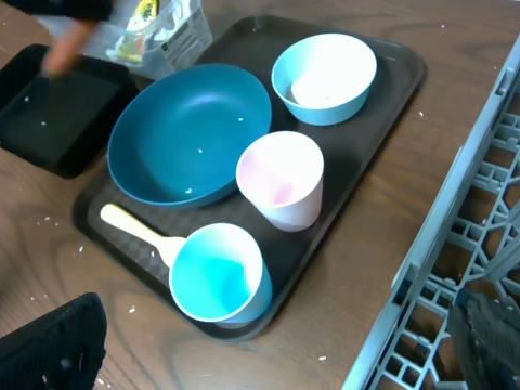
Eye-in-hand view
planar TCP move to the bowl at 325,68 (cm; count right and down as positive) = (6.6, -3.0)
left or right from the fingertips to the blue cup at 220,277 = left
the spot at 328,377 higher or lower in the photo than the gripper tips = lower
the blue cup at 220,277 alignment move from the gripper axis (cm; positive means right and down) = (-4.9, 14.0)
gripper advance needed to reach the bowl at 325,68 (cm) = 39.8
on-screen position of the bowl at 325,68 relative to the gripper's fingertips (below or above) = above
